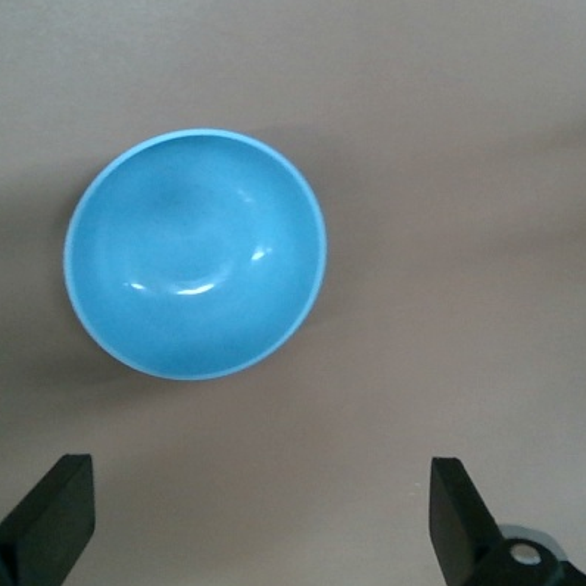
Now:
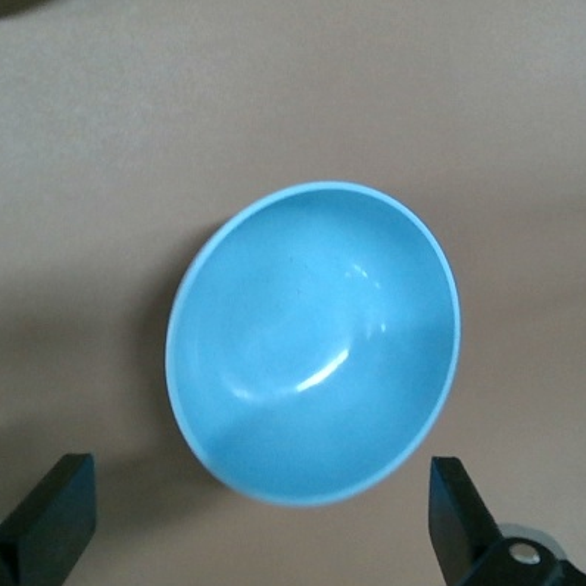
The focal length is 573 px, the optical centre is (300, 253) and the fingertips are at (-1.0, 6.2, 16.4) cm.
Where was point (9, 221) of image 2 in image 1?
out of view
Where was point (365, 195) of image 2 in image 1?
[238, 141]
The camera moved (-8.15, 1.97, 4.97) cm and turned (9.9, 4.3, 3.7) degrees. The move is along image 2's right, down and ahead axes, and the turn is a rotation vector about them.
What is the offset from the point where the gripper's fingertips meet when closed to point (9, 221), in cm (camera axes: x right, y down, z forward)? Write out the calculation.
Same point in image 1: out of view, so can't triangulate
Depth by eye: about 23.3 cm
Right of the camera = (x - centre x) * depth / focal length = (9 - 300) * 23.3 / 573 = -11.8 cm
Down from the camera = (y - centre y) * depth / focal length = (221 - 253) * 23.3 / 573 = -1.3 cm
Offset = (right, down, depth) - fingertips = (-11.8, -1.3, 23.3) - (-1.0, 6.2, 16.4) = (-10.8, -7.5, 6.9) cm
Between the fingers? no
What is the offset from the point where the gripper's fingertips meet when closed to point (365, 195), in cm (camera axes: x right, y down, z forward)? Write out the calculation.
Same point in image 1: (238, 141)
Lens distortion: small
With the camera's turn undone = (238, 141) rotated by (-9.9, -4.3, -3.7) degrees = (192, 246)
Parallax in x = 192 - 365 = -173 px
Pixels from centre = 192 - 300 = -108 px
Depth = (focal length * move right - pixels from centre * move ahead) / parallax = (573 * (-8.15) - (-108) * 4.97) / (-173) = (-4669.95 - (-536.76)) / (-173) = -4133.19 / (-173) = 23.9 cm
Right of the camera = (x - centre x) * depth / focal length = (365 - 300) * 23.9 / 573 = 2.7 cm
Down from the camera = (y - centre y) * depth / focal length = (195 - 253) * 23.9 / 573 = -2.4 cm
Offset = (right, down, depth) - fingertips = (2.7, -2.4, 23.9) - (-1.0, 6.2, 16.4) = (3.7, -8.6, 7.5) cm
Between the fingers? no
